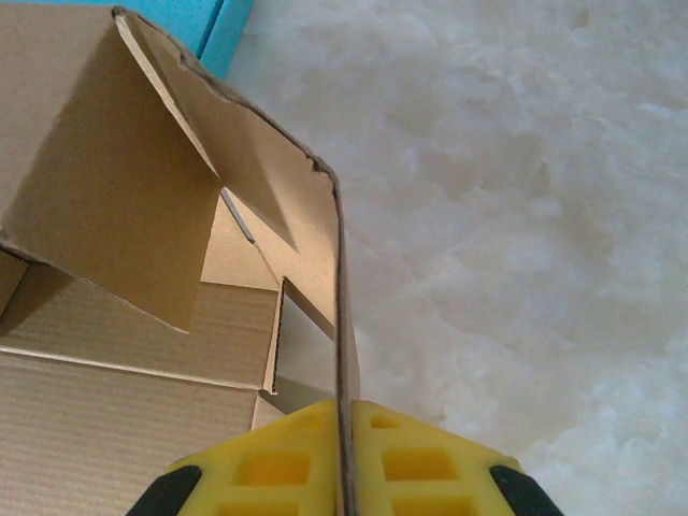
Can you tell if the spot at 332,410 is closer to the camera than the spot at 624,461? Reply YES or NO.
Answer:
YES
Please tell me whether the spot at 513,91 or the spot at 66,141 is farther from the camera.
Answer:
the spot at 513,91
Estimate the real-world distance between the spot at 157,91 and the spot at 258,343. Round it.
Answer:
approx. 15 cm
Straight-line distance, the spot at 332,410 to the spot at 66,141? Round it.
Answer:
approx. 7 cm
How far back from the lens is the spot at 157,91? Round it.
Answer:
approx. 9 cm
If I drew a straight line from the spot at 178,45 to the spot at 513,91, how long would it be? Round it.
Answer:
approx. 23 cm
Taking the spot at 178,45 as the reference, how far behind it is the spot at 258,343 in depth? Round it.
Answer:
approx. 14 cm
